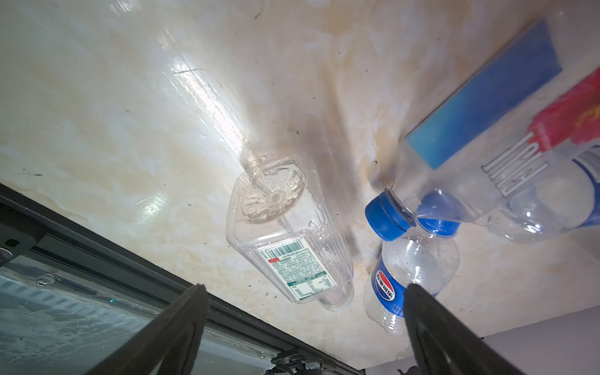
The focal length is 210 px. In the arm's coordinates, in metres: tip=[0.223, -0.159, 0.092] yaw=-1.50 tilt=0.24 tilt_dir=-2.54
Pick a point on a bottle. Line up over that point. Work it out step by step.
Bottle: pixel (282, 231)
Where the gripper would land: (295, 247)
Error right in the picture ≈ -0.006 m
Error up in the picture ≈ 0.011 m
Picture right, in the arm's axes = (cos(yaw), sin(yaw)) = (cos(-1.50), sin(-1.50)) = (0.071, -0.997)
Picture up, in the arm's axes = (-sin(yaw), cos(yaw)) = (0.997, 0.071)
Move = error right × picture right + error up × picture up = -0.006 × (0.071, -0.997) + 0.011 × (0.997, 0.071) = (0.011, 0.007) m
New position = tip + move = (0.223, -0.159) + (0.011, 0.007) = (0.234, -0.152) m
Length of the move = √(0.011² + 0.007²) = 0.013 m
Lined up before moving (within 0.02 m)? 0.013 < 0.02, so yes
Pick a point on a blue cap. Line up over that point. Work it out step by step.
Blue cap: pixel (388, 216)
Where the gripper would land: (295, 247)
Error right in the picture ≈ 0.066 m
Error up in the picture ≈ -0.010 m (measured in the arm's xy plane; from this camera angle, the point appears above the landing spot)
Picture right, in the arm's axes = (cos(yaw), sin(yaw)) = (cos(-1.50), sin(-1.50)) = (0.071, -0.997)
Picture up, in the arm's axes = (-sin(yaw), cos(yaw)) = (0.997, 0.071)
Move = error right × picture right + error up × picture up = 0.066 × (0.071, -0.997) + (-0.010) × (0.997, 0.071) = (-0.005, -0.067) m
New position = tip + move = (0.223, -0.159) + (-0.005, -0.067) = (0.218, -0.226) m
Length of the move = √((-0.005)² + (-0.067)²) = 0.067 m
Lined up before moving (within 0.02 m)? 0.067 ≥ 0.02, so no
